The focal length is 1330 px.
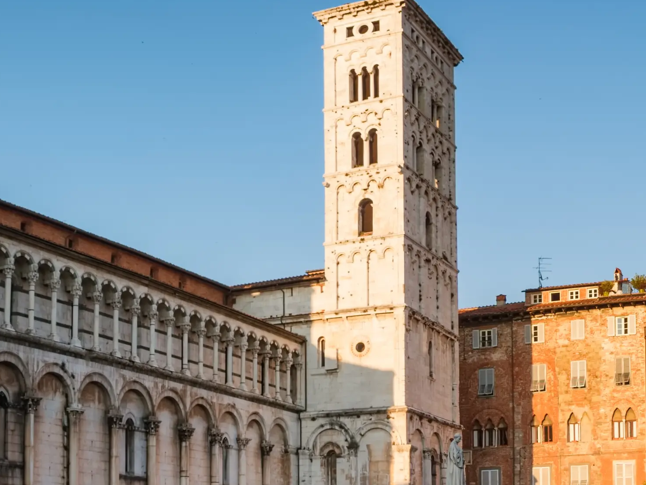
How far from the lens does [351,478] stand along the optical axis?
55226 mm

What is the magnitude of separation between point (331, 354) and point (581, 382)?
48.2 feet

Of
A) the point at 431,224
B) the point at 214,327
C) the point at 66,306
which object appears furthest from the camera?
the point at 431,224

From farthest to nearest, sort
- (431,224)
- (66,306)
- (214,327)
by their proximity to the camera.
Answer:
(431,224)
(214,327)
(66,306)

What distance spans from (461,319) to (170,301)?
25.1 metres

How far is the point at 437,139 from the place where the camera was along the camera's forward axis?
6269 cm

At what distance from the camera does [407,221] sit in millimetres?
57086

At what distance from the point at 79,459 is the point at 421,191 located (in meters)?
23.8

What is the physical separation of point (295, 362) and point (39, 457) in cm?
1918

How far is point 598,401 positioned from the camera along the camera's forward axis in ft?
212

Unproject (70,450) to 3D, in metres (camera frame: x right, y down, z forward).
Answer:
(-7.77, 6.41, 40.67)

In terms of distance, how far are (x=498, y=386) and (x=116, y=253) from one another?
2501 centimetres

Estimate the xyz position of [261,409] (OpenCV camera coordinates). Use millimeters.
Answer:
(-2480, 6725, 53532)

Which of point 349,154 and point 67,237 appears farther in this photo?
point 349,154

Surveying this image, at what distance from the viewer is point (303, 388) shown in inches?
2254

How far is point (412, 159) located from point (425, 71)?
208 inches

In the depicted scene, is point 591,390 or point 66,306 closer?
point 66,306

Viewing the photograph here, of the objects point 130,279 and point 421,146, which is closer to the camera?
point 130,279

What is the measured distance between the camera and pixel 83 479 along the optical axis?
41.5 m

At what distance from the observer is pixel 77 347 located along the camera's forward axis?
4161 cm

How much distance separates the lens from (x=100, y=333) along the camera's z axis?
43574 mm

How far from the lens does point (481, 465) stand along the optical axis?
66943 millimetres

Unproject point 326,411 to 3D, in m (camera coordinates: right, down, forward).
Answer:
(0.14, 7.13, 56.30)
